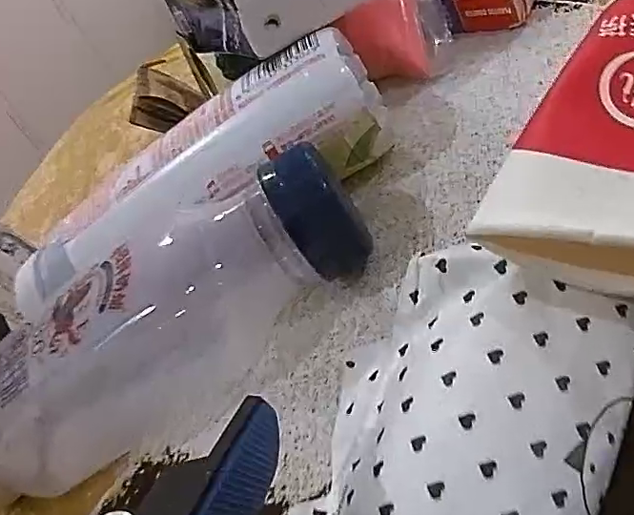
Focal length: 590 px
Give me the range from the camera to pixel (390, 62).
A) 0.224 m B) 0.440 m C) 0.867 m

A) 0.224 m

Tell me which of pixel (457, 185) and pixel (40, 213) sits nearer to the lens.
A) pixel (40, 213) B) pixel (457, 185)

B) pixel (457, 185)

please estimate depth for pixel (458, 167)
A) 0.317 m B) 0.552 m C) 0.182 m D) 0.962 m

C) 0.182 m

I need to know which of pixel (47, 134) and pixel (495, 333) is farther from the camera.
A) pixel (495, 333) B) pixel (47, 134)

B) pixel (47, 134)

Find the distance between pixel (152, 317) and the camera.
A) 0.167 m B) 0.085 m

A) 0.167 m

